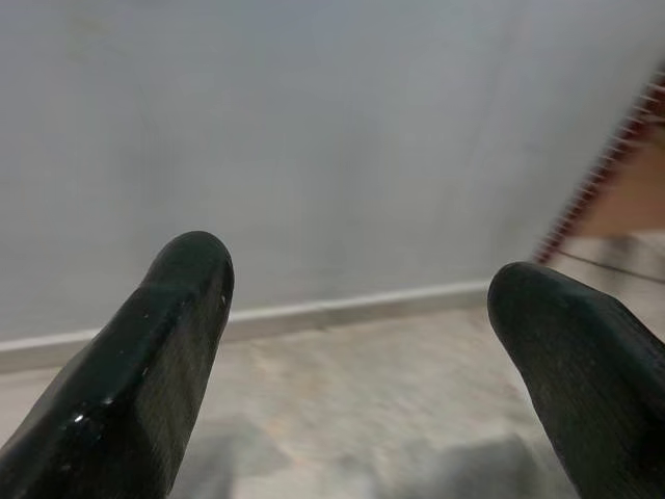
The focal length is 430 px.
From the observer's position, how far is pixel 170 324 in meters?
0.07

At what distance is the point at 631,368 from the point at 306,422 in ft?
2.75

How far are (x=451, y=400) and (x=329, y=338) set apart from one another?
0.29 metres

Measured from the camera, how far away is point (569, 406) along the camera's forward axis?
74mm

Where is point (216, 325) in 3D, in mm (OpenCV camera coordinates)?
(-26, 16, 89)

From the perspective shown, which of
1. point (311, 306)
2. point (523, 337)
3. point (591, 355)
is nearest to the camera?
point (591, 355)

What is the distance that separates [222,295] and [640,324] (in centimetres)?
7.9

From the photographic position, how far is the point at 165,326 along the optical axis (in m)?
0.06

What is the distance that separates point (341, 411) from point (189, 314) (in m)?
0.84

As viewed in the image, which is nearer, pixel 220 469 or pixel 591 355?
pixel 591 355

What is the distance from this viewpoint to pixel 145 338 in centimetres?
6.1

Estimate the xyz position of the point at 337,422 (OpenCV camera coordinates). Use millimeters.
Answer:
(-5, 346, 834)

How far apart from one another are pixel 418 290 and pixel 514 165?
0.35m

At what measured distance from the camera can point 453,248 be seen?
0.90 meters

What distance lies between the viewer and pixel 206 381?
0.293 ft

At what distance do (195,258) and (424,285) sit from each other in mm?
915

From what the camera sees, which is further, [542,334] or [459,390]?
[459,390]

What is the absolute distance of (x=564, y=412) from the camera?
7.5 centimetres

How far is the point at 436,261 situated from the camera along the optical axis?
0.91 meters

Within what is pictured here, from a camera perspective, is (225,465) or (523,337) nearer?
(523,337)

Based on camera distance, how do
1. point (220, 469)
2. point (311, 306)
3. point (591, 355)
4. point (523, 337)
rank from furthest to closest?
point (311, 306)
point (220, 469)
point (523, 337)
point (591, 355)

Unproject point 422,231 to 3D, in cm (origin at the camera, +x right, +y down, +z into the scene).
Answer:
(16.5, -3.5, 83.5)

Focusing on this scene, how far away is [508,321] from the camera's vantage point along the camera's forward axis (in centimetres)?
9.5
